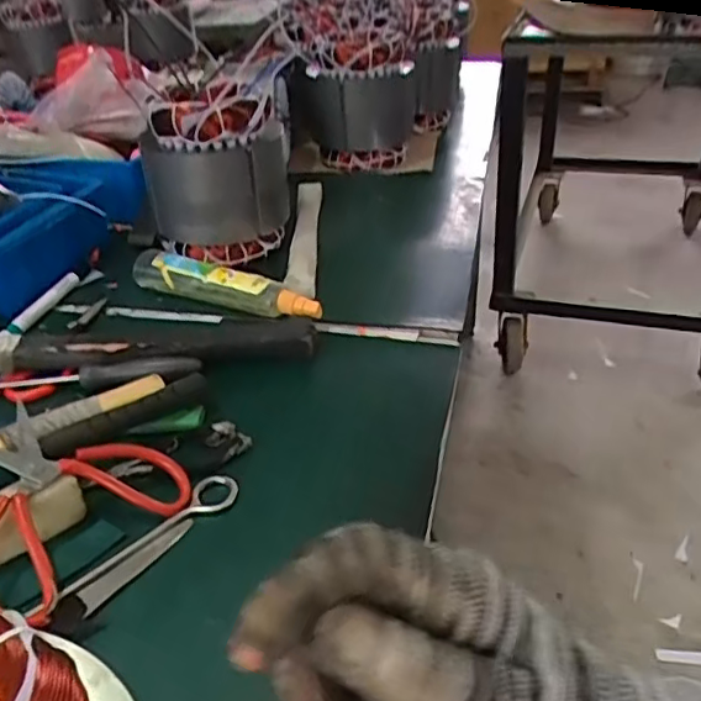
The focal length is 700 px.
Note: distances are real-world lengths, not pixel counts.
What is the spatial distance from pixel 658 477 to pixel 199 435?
3.912 ft

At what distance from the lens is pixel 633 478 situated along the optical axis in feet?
4.799

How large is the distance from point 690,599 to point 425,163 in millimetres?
899

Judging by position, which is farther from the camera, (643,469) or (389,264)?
(643,469)

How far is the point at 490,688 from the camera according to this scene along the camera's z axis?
7.49 inches

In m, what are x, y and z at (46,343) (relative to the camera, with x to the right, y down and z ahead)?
(-0.265, -0.006, 0.610)

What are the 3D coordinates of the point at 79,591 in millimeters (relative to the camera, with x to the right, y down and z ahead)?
(-167, 149, 432)

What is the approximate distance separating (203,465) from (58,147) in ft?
1.704

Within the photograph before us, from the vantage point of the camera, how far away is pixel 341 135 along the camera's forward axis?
3.119ft

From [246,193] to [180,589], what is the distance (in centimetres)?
41.7

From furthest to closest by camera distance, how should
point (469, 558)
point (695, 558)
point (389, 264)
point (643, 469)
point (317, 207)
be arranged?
point (643, 469)
point (695, 558)
point (389, 264)
point (317, 207)
point (469, 558)

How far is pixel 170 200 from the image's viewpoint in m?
0.741

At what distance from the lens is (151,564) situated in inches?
17.54

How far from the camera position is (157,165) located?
719 millimetres

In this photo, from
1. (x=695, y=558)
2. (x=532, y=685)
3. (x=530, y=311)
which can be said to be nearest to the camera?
(x=532, y=685)

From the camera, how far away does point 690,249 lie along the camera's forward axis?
239.2 centimetres

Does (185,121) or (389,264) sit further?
(389,264)

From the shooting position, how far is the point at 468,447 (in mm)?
1590

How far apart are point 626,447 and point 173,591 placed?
124.9 cm

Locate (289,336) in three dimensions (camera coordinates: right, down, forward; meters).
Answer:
(-0.052, -0.012, 0.599)

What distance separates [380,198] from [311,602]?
808 mm

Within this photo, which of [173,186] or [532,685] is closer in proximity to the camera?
[532,685]

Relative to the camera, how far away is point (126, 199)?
2.731 ft
